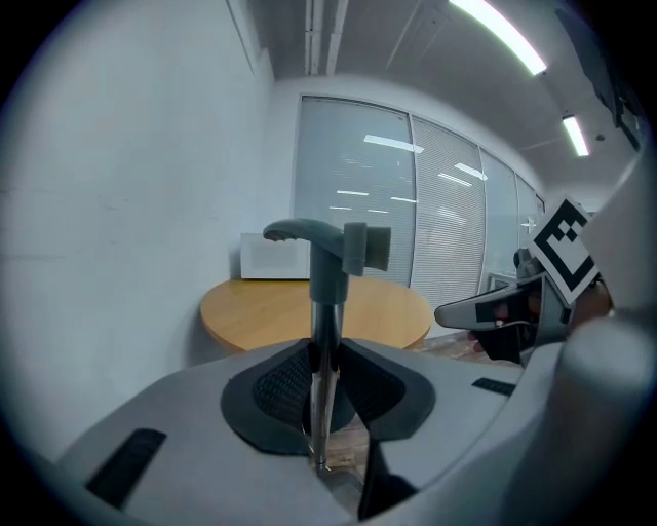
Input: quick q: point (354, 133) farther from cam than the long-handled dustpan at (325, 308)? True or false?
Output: true
